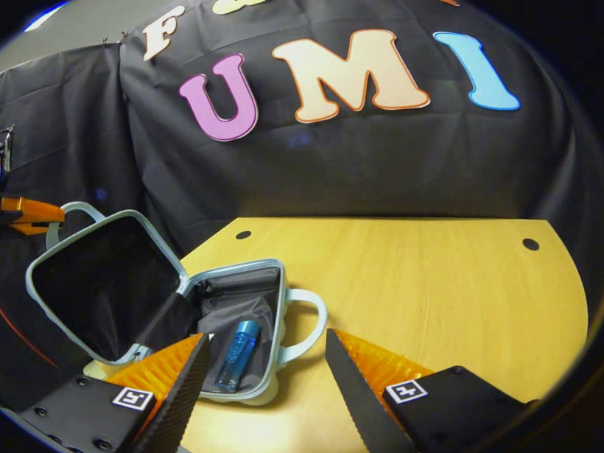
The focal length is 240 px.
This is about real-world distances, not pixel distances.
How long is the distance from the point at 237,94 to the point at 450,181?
28.13 inches

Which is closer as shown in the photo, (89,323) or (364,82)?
(89,323)

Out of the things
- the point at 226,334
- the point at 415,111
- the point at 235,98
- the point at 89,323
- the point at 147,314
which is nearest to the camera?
the point at 89,323

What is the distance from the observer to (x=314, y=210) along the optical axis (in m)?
0.794

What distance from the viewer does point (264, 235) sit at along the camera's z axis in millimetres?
776

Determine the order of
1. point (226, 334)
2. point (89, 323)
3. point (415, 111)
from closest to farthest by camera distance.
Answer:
1. point (89, 323)
2. point (226, 334)
3. point (415, 111)

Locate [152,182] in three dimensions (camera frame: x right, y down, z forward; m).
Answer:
(-0.705, -0.254, 0.967)

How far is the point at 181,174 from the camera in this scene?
3.006 feet

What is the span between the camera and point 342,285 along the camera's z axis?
48.7cm

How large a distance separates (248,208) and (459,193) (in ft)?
2.410

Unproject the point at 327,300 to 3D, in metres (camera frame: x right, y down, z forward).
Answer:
(0.054, 0.165, 0.456)

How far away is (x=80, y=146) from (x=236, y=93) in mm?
723

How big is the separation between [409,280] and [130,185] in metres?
1.171

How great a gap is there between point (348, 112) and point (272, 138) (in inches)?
10.11

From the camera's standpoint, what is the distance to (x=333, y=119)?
2.023 feet

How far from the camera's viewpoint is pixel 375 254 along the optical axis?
0.563 metres

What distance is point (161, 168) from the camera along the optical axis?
0.934 m

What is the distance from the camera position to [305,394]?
26.7 cm

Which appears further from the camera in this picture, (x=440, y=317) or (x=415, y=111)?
(x=415, y=111)

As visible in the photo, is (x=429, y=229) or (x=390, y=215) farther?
(x=390, y=215)

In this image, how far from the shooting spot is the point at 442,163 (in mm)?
574

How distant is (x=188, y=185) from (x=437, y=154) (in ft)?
3.113

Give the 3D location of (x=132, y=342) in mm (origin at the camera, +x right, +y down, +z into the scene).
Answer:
(-269, 216, 273)
